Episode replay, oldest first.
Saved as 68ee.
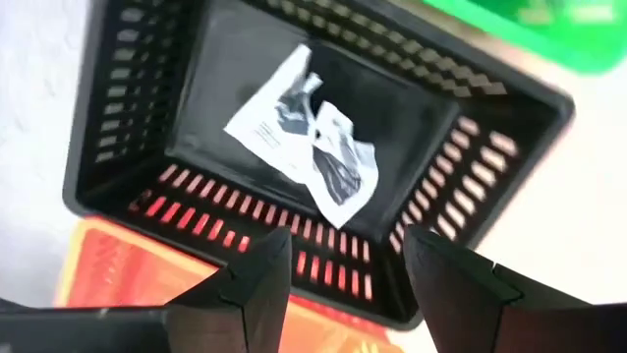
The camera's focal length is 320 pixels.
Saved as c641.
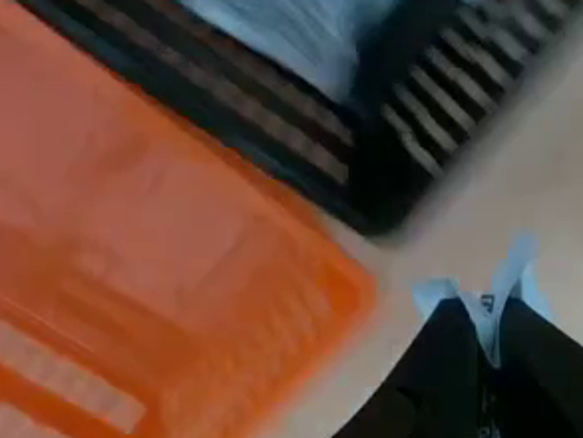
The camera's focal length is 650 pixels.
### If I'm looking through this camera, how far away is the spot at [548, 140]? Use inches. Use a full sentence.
Measured from the camera, the spot at [548, 140] is 7.6 in away.

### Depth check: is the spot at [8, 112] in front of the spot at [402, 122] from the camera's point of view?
nope

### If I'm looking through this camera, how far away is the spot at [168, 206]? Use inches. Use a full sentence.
Along the camera's viewing axis, the spot at [168, 206] is 8.2 in out.

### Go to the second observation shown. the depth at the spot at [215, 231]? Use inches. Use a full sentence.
The camera sees the spot at [215, 231] at a depth of 8.3 in.

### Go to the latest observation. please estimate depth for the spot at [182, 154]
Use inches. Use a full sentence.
Relative to the camera, the spot at [182, 154] sits at a depth of 5.6 in.

